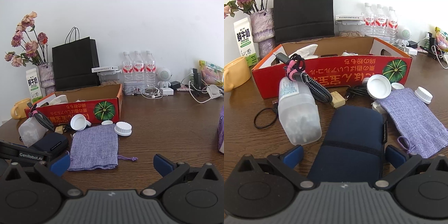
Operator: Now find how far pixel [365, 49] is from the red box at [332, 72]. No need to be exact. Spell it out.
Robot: Twenty-six centimetres.
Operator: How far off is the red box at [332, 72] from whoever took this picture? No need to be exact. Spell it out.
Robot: Twenty-three centimetres.
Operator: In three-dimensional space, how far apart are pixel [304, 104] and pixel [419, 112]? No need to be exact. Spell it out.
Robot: Nineteen centimetres.
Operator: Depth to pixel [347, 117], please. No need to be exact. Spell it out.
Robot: Sixteen centimetres.
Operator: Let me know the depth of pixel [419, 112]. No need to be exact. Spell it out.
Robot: Nineteen centimetres.
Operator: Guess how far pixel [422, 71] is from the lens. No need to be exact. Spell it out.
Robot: Thirty-five centimetres.
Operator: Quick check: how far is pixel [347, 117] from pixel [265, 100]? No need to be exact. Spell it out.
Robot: Nineteen centimetres.
